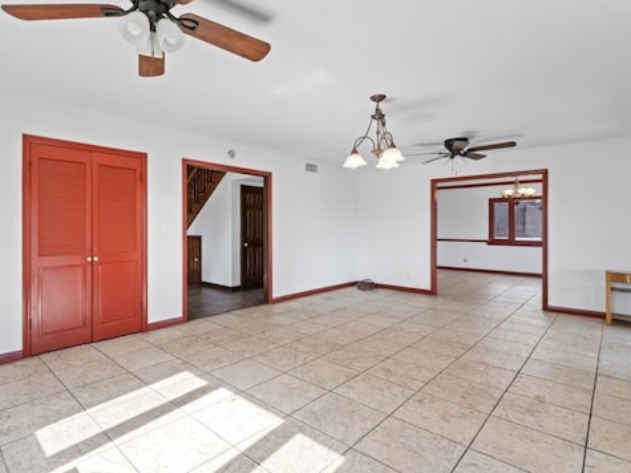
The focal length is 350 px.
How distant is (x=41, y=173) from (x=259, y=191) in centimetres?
430

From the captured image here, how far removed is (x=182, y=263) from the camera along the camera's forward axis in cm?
449

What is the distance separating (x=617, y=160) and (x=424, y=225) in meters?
2.75

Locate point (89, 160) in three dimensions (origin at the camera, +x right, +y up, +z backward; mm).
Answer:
(-2427, 817, -3558)

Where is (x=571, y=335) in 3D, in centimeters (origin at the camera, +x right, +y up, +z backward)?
(296, -117, -448)

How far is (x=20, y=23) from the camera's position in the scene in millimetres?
2036

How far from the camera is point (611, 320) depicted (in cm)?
513

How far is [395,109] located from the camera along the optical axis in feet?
12.8

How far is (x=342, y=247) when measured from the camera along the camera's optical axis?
24.2 ft

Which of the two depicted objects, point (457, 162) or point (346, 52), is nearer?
point (346, 52)

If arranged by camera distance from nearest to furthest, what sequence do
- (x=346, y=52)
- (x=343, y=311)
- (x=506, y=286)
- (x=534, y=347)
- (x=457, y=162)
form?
(x=346, y=52), (x=534, y=347), (x=343, y=311), (x=457, y=162), (x=506, y=286)

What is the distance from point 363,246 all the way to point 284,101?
4.71 meters

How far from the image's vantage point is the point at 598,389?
297 cm

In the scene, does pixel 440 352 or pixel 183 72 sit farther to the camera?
pixel 440 352

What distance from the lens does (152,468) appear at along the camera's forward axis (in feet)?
5.77

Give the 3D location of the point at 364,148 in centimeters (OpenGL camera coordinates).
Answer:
(73, 136, -565)

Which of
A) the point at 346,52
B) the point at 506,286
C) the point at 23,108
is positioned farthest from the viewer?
the point at 506,286

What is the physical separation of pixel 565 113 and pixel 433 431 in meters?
3.73

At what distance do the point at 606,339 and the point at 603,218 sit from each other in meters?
1.91

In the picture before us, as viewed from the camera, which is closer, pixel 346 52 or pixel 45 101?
pixel 346 52

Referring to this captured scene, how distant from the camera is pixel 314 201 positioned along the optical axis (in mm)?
6695

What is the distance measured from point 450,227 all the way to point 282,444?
31.3ft

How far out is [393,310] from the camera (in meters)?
5.57
